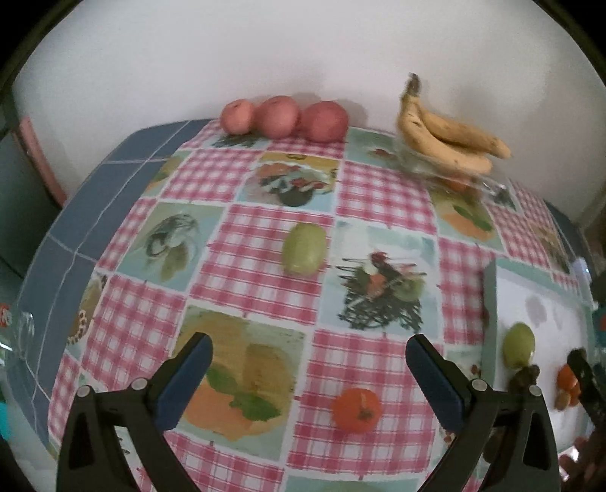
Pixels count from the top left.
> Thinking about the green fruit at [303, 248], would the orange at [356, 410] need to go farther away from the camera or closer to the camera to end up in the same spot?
Farther
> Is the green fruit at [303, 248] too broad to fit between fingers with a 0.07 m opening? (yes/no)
No
